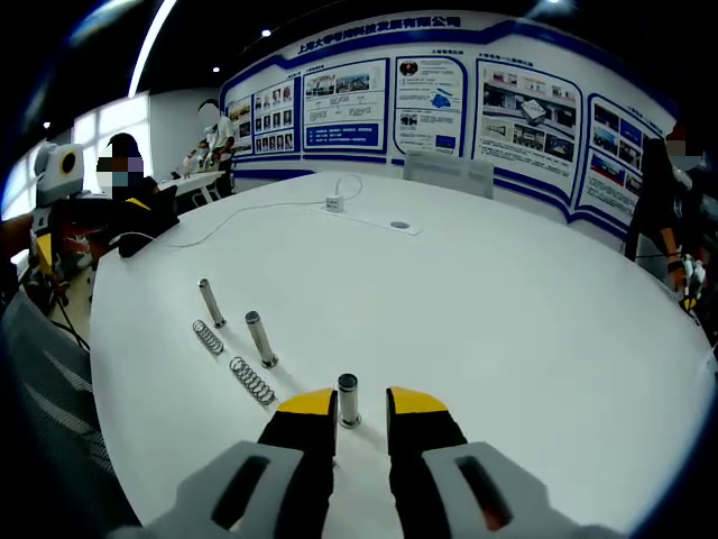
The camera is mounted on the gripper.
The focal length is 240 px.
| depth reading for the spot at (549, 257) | 0.41 m. |
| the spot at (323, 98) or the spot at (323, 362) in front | The spot at (323, 362). |
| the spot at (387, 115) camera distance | 1.89 m. |
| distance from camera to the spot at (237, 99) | 2.81 m. |
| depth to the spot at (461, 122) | 1.57 m. |
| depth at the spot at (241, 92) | 2.69 m. |
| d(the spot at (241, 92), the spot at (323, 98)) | 2.02 m. |
